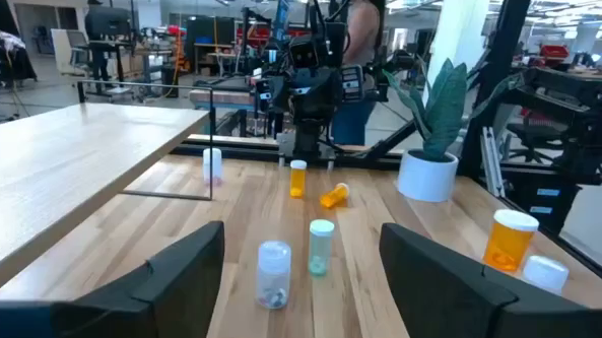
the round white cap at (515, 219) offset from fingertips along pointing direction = 26.7 centimetres
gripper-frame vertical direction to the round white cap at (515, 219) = down
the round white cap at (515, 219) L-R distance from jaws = right: 28.1 centimetres
